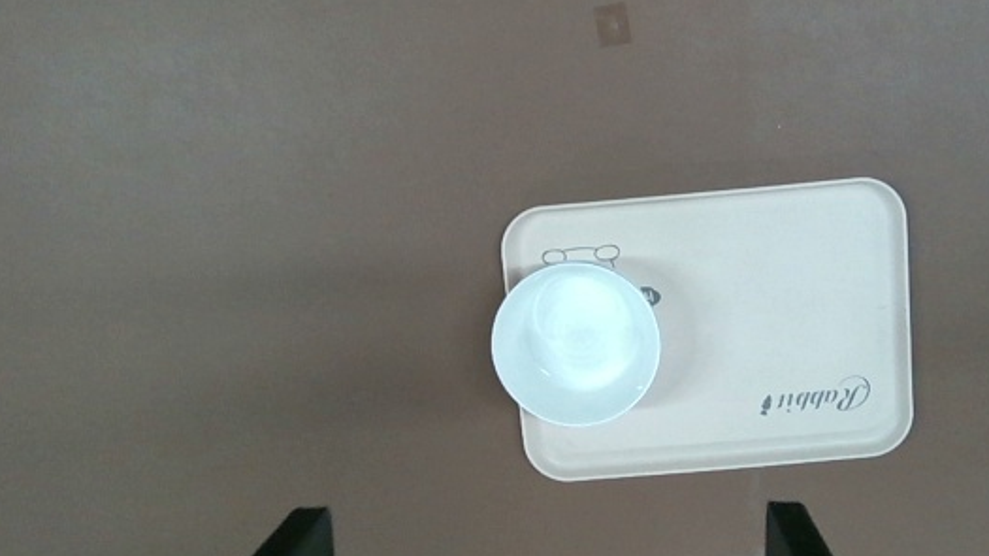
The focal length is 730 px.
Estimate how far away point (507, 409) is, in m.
0.579
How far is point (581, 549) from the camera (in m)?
0.594
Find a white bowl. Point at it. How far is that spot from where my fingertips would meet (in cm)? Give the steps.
Where the fingertips would meet: pixel (553, 518), depth ≈ 16.4 cm
White bowl: pixel (575, 328), depth ≈ 55.2 cm
Ahead = object depth - fingertip depth = 55.2 - 16.4 = 38.8 cm
Right of the fingertips ≈ -0.8 cm
Down from the fingertips ≈ 0.3 cm
Total distance = √(ahead² + right² + down²) = √(38.8² + (-0.8)² + 0.3²) = 38.8 cm
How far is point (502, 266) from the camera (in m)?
0.563
